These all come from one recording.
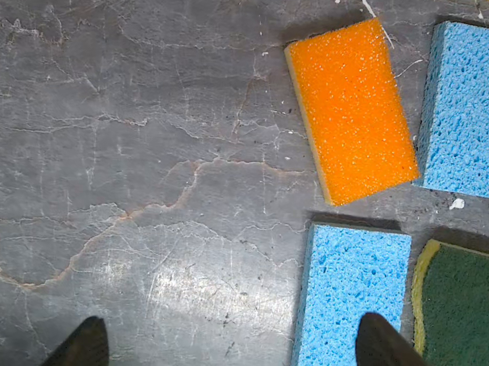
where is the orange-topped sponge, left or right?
right
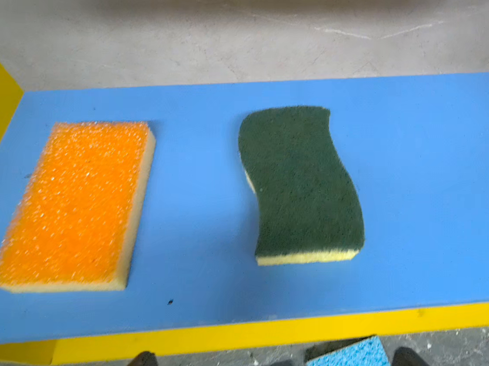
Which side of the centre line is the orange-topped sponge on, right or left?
left
